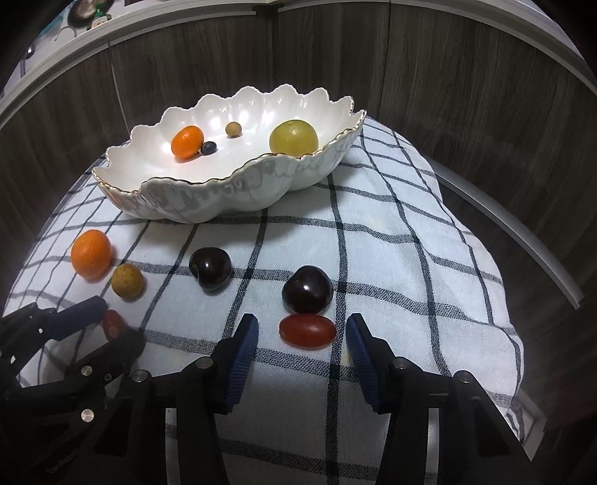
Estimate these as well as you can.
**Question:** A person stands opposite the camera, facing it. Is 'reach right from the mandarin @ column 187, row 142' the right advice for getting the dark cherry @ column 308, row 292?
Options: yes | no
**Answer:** no

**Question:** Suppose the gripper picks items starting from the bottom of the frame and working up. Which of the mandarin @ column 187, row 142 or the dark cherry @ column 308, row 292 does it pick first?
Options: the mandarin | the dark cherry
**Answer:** the dark cherry

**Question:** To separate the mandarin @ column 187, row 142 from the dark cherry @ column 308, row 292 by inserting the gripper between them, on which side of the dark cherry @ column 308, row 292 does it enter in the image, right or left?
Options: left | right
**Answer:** left

